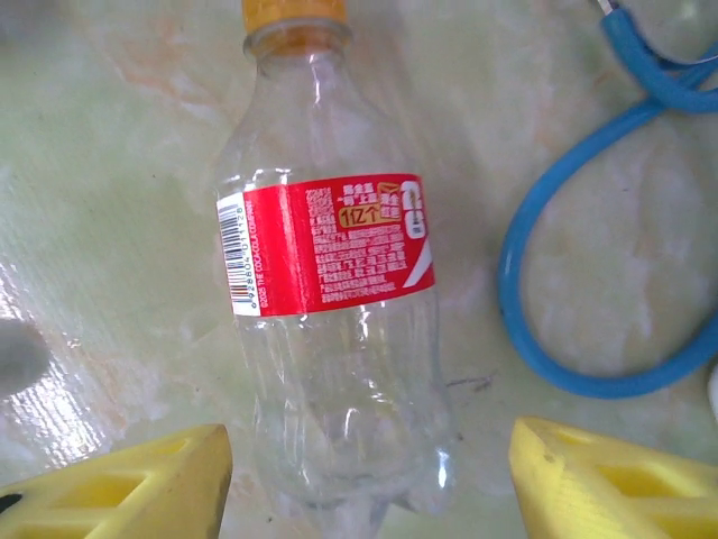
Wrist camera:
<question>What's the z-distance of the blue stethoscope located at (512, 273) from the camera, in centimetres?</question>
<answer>approx. 17.2 centimetres</answer>
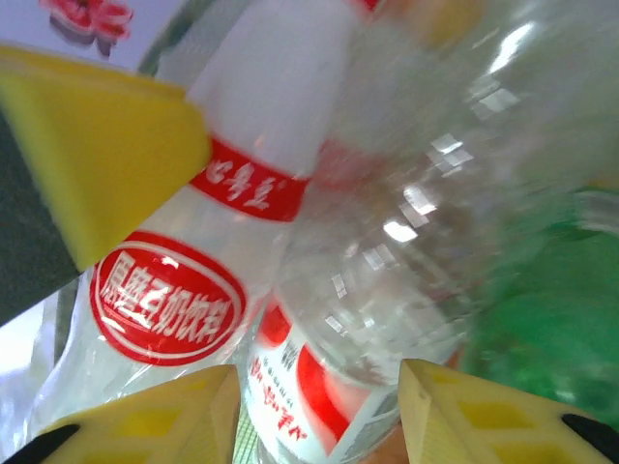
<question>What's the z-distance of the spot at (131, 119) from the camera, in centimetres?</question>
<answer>approx. 7.1 centimetres</answer>
